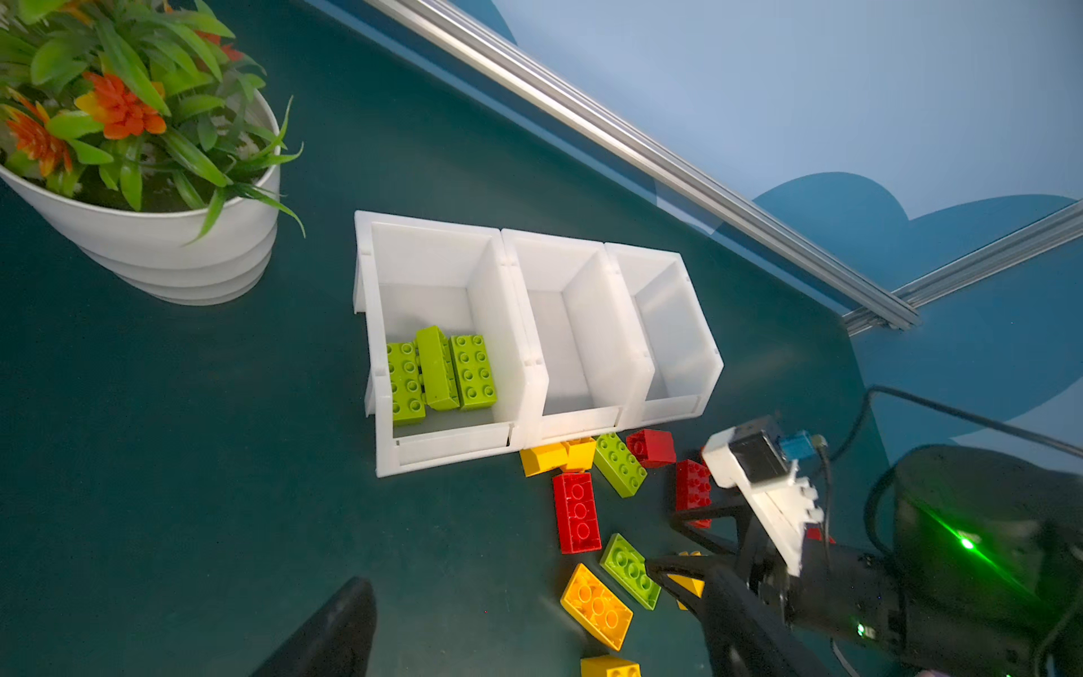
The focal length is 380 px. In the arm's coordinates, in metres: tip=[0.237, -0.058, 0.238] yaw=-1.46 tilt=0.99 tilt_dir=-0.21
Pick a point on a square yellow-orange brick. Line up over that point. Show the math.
Square yellow-orange brick: pixel (547, 457)
Going straight down, the gripper lands at: (392, 578)
Gap right in the picture ≈ 0.113 m
Gap up in the picture ≈ 0.086 m
Picture right, in the arm's axes = (cos(yaw), sin(yaw)) = (cos(-1.46), sin(-1.46)) = (0.111, -0.994)
Picture up, in the arm's axes = (-sin(yaw), cos(yaw)) = (0.994, 0.111)
Move = gap right × picture right + gap up × picture up = 0.113 × (0.111, -0.994) + 0.086 × (0.994, 0.111) = (0.098, -0.103) m
Target = tip + move = (0.237, -0.058) + (0.098, -0.103) = (0.335, -0.161) m
Length of the move = √(0.098² + (-0.103)²) = 0.142 m
Lined up to begin with (within 0.02 m)? 0.142 ≥ 0.02, so no
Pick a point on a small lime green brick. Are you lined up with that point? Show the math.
Small lime green brick: pixel (468, 346)
Going straight down, the gripper lands at: (392, 578)
Gap right in the picture ≈ 0.036 m
Gap up in the picture ≈ 0.173 m
Picture right, in the arm's axes = (cos(yaw), sin(yaw)) = (cos(-1.46), sin(-1.46)) = (0.111, -0.994)
Picture up, in the arm's axes = (-sin(yaw), cos(yaw)) = (0.994, 0.111)
Move = gap right × picture right + gap up × picture up = 0.036 × (0.111, -0.994) + 0.173 × (0.994, 0.111) = (0.176, -0.017) m
Target = tip + move = (0.237, -0.058) + (0.176, -0.017) = (0.413, -0.075) m
Length of the move = √(0.176² + (-0.017)²) = 0.177 m
Lined up (within 0.02 m)? 0.177 ≥ 0.02, so no
